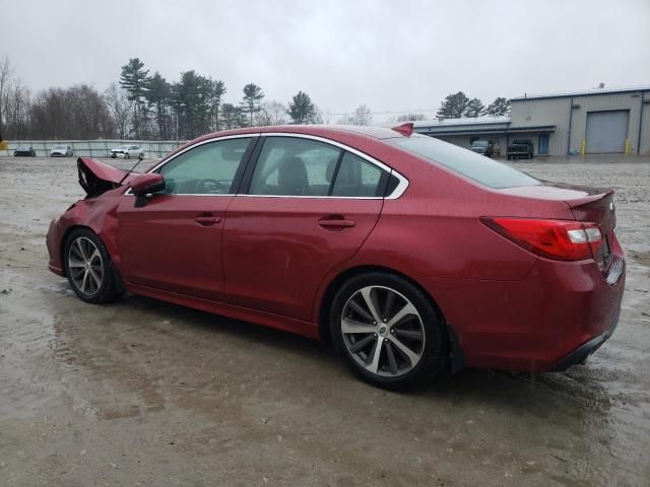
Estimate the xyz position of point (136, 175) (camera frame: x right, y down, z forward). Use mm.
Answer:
(-1717, -625, 5016)

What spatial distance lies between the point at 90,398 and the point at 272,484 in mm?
1356

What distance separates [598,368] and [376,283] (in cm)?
166

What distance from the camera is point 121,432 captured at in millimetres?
2807

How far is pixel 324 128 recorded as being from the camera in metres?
3.70

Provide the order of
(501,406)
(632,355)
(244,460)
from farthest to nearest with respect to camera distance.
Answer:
(632,355), (501,406), (244,460)

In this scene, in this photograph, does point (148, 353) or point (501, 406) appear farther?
point (148, 353)

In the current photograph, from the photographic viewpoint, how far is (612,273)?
304 centimetres

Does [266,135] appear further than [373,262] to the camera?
Yes

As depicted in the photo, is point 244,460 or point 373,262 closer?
point 244,460

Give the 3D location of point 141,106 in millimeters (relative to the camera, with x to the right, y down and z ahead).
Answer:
(-26224, -19686, 78750)

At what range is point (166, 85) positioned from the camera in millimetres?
76938

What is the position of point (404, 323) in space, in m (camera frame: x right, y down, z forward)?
(0.45, 0.45, 3.12)

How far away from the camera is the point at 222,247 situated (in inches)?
150

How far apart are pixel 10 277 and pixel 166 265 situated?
2614 millimetres

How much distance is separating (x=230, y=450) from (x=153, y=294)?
2097 mm

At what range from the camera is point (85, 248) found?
4.86 metres

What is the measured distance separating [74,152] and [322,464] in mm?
63971

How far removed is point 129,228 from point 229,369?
1.61m

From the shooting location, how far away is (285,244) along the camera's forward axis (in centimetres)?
349

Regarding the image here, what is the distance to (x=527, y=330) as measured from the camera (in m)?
2.79

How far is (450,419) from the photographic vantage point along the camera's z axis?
2951mm

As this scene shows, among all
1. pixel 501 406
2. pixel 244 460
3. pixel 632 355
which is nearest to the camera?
pixel 244 460
